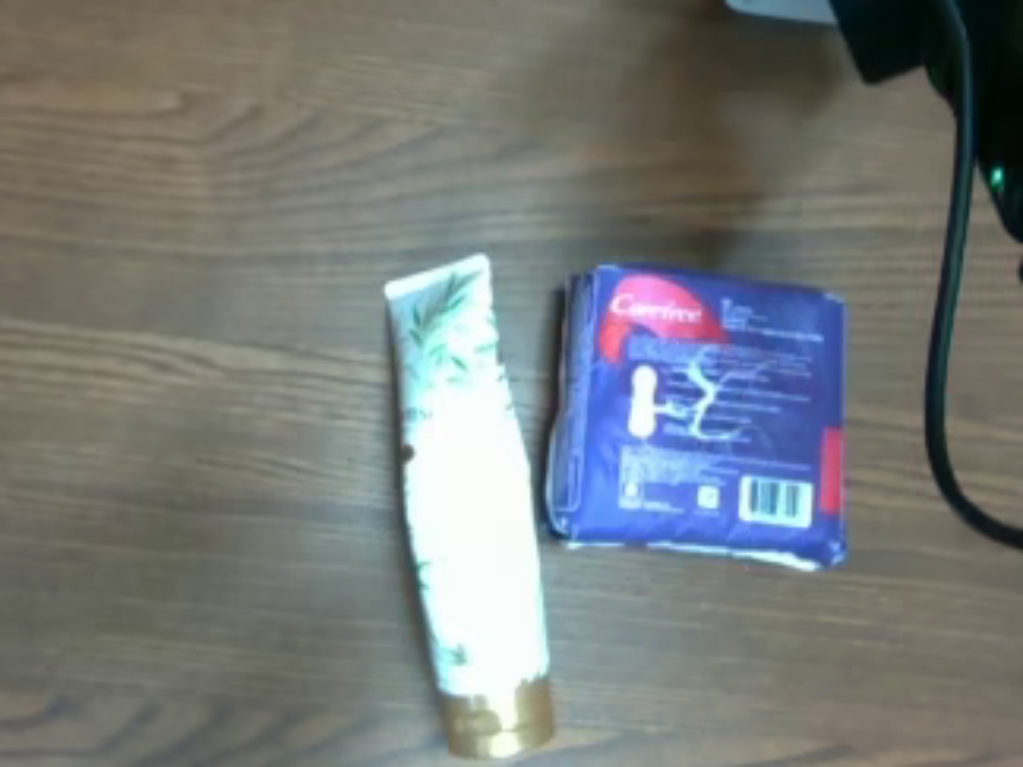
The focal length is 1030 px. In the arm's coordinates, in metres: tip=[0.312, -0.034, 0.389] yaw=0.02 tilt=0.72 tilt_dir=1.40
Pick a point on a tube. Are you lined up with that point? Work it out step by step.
Tube: pixel (468, 487)
Spot straight below the gripper: (361, 540)
Error right in the image ≈ 0.043 m
Error up in the image ≈ 0.022 m
Image right, in the arm's axes = (cos(yaw), sin(yaw)) = (cos(0.02), sin(0.02)) = (1.000, 0.020)
Image up, in the arm's axes = (-sin(yaw), cos(yaw)) = (-0.020, 1.000)
Move = error right × image right + error up × image up = 0.043 × (1.000, 0.020) + 0.022 × (-0.020, 1.000) = (0.043, 0.023) m
Goal = tip + move = (0.312, -0.034) + (0.043, 0.023) = (0.355, -0.011) m
Length of the move = √(0.043² + 0.023²) = 0.049 m
Lined up (within 0.02 m)? 0.049 ≥ 0.02, so no
